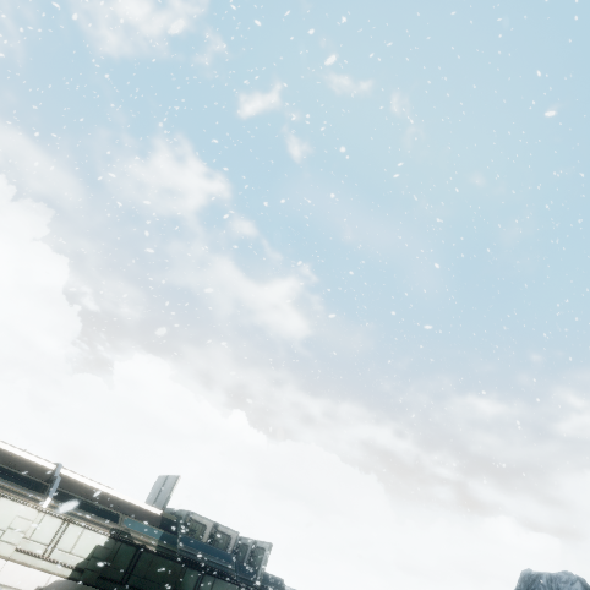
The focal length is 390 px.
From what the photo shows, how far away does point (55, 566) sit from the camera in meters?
18.0

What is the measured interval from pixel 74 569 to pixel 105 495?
4.06 metres

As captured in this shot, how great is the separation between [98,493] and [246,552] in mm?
9705

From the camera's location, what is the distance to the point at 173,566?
20.4 m

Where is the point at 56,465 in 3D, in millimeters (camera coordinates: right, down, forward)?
(-11760, 8581, 21618)

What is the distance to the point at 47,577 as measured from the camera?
17700 millimetres

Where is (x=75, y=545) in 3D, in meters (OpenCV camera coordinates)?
(-9.24, 10.77, 18.53)

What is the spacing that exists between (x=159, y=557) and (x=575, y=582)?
97.2 ft

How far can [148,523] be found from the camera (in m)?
22.3

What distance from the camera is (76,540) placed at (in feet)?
61.0

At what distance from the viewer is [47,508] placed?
1860 centimetres

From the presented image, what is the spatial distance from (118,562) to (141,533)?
63.8 inches

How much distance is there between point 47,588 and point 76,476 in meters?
5.16

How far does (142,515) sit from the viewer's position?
886 inches

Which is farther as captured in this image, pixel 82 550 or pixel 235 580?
pixel 235 580

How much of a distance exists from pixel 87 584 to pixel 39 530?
3135 mm

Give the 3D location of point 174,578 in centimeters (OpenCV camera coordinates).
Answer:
(-556, 1367, 2032)

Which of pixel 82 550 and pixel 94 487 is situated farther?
pixel 94 487

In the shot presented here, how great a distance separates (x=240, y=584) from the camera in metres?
22.0

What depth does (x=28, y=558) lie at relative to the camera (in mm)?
17554
